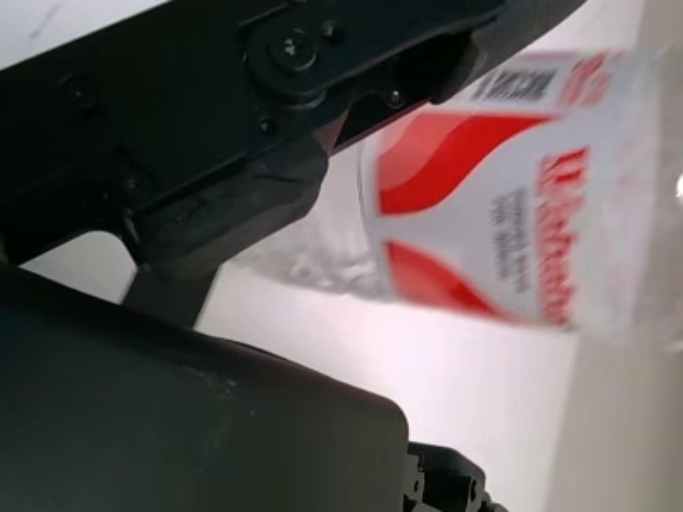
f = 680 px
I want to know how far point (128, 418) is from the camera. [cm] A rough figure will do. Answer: Depth: 7 centimetres.
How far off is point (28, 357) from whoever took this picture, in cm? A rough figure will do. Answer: It's about 6 centimetres away.
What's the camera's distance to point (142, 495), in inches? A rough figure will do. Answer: 3 inches.
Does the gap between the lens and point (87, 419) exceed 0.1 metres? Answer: No
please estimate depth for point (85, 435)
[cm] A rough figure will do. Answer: The camera is 6 centimetres from point (85, 435).
